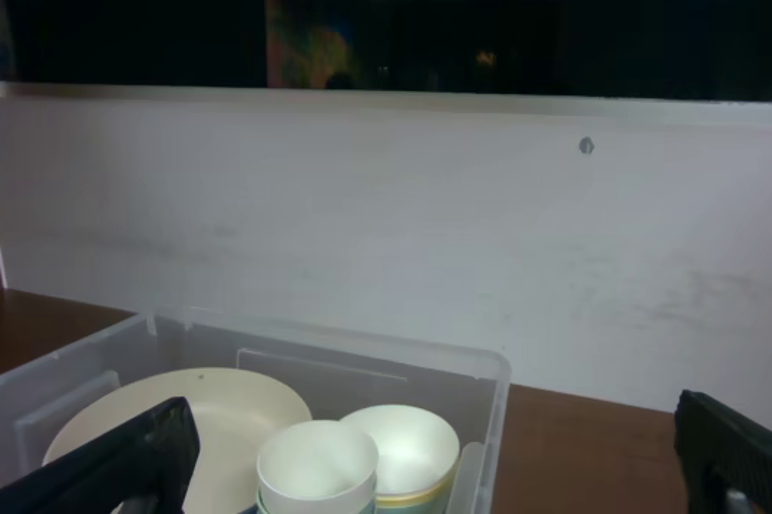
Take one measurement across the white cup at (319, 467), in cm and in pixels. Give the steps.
Actual size ≈ 7.4 cm
Opposite edges: (257, 467), (376, 467)
Size in pixels = 376 − 257 = 119 px
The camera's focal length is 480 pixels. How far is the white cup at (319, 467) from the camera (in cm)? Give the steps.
Depth = focal length × actual size / size in pixels = 480 × 7.4 / 119 = 29.8 cm
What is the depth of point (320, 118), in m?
0.68
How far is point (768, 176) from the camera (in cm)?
54.2
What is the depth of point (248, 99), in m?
0.71
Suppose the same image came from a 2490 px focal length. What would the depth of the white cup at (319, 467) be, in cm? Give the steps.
Depth = focal length × actual size / size in pixels = 2490 × 7.4 / 119 = 154.8 cm
